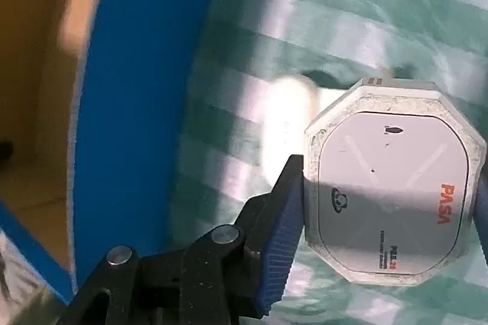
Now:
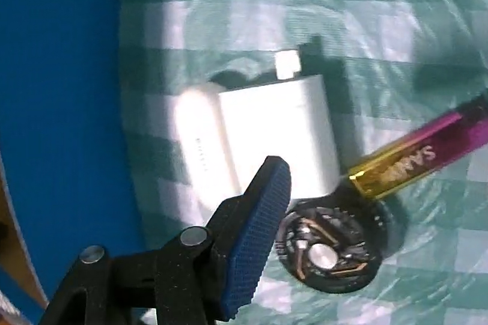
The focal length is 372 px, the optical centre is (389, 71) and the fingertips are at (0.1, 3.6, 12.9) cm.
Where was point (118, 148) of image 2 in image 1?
[176, 111]
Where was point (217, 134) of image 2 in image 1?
[307, 123]
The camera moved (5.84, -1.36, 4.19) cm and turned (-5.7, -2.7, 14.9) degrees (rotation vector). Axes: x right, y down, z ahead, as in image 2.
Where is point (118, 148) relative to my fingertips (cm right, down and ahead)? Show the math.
Match in image 1: (176, 111)
Lens distortion: too large to triangulate
Estimated depth ≈ 20.7 cm
Right of the camera ≈ -19.1 cm
Down from the camera ≈ 5.4 cm
Offset = (right, down, depth) − fingertips = (-19.1, 5.4, 20.7) − (0.1, 3.6, 12.9) = (-19.2, 1.8, 7.8) cm
Would closing now pinch that exact spot? no
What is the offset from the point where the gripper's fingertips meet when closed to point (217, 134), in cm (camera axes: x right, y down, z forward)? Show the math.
Match in image 1: (307, 123)
Lens distortion: too large to triangulate
Estimated depth ≈ 17.7 cm
Right of the camera ≈ -8.9 cm
Down from the camera ≈ 3.3 cm
Offset = (right, down, depth) − fingertips = (-8.9, 3.3, 17.7) − (0.1, 3.6, 12.9) = (-9.0, -0.3, 4.8) cm
Would closing now pinch that exact spot? no
